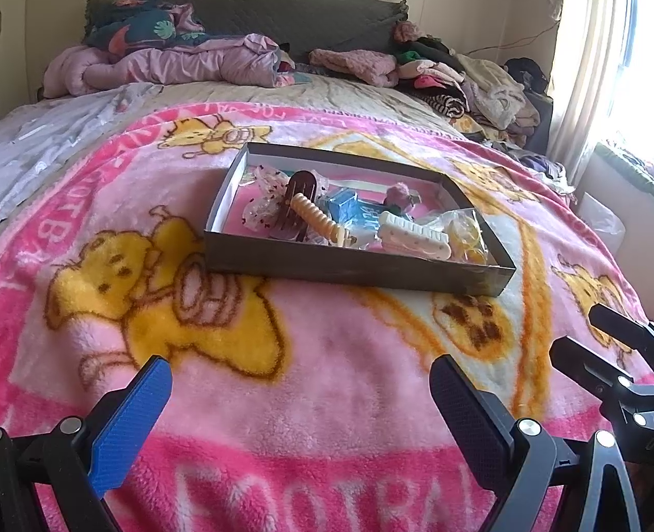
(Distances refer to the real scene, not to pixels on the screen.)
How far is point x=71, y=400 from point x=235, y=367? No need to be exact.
~12 centimetres
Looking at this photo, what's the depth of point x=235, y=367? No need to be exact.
~20 centimetres
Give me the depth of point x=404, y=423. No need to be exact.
~19 centimetres
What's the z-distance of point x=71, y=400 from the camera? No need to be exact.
~15 centimetres
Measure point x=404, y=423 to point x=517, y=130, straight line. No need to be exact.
~196 centimetres
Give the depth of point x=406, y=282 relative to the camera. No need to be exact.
~28 centimetres
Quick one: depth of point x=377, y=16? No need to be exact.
~160 centimetres
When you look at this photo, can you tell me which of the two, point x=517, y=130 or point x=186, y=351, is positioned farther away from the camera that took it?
Point x=517, y=130
